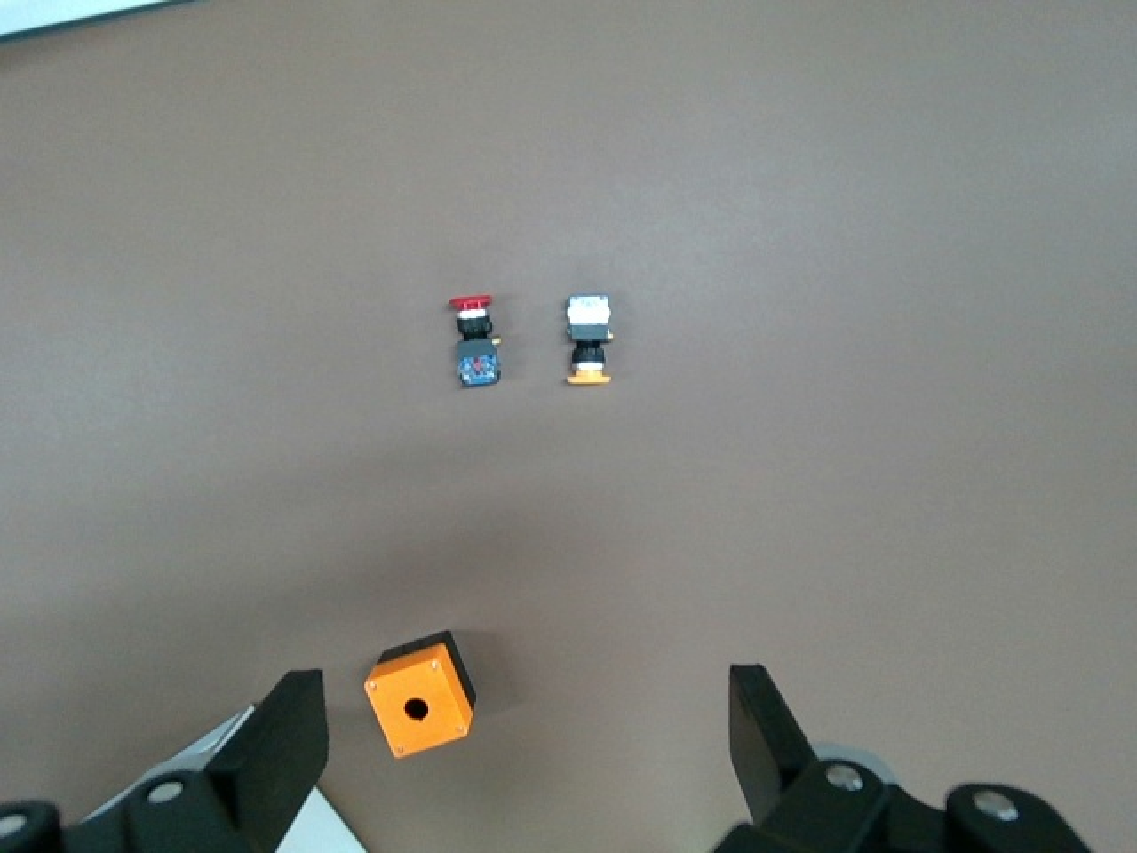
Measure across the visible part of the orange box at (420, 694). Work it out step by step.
Physical span ≈ 8.6 cm
Opposite edges: (375, 710), (468, 679)
Span in pixels = sqrt((468 - 375)^2 + (710 - 679)^2) = 98 px
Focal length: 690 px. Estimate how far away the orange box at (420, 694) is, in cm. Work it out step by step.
Depth = focal length * physical span / span in pixels = 690 * 8.6 / 98 = 60.6 cm
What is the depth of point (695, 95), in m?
0.598
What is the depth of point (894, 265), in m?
0.618
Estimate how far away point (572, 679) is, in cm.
67.2
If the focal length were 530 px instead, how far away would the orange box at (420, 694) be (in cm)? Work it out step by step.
Depth = focal length * physical span / span in pixels = 530 * 8.6 / 98 = 46.5 cm
